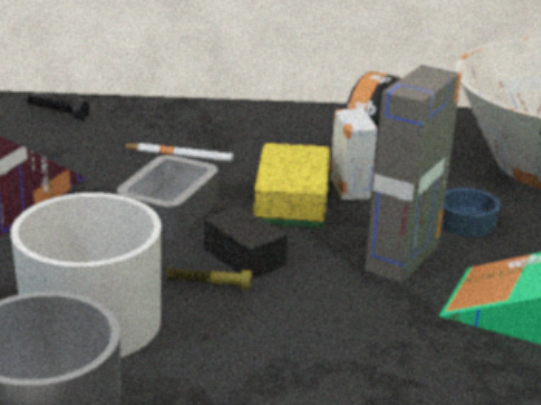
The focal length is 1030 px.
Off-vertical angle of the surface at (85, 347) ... 3 degrees
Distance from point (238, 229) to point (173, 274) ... 7cm
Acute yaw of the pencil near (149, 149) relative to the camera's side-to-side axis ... 12 degrees
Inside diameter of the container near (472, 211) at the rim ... 5cm
